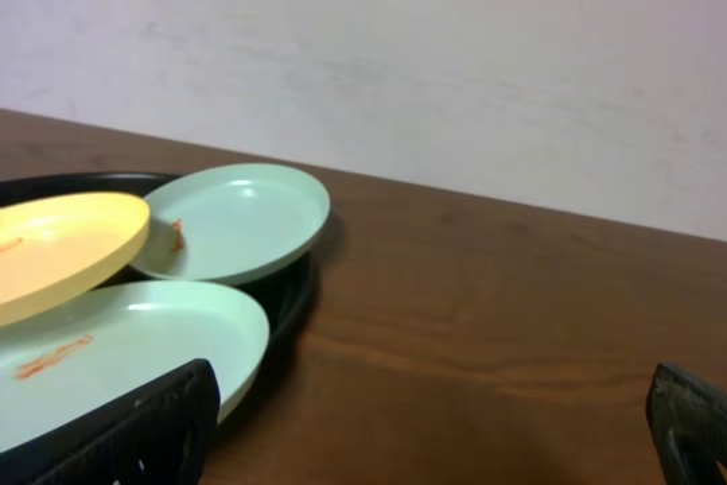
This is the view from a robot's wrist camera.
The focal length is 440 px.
(1) Operator check: the yellow plate at column 73, row 236 left or right of TCP?
Solution: The yellow plate at column 73, row 236? left.
(2) If we only count the gripper's forward direction, how far is the yellow plate at column 73, row 236 from the fingertips?
Solution: 258mm along the approach axis.
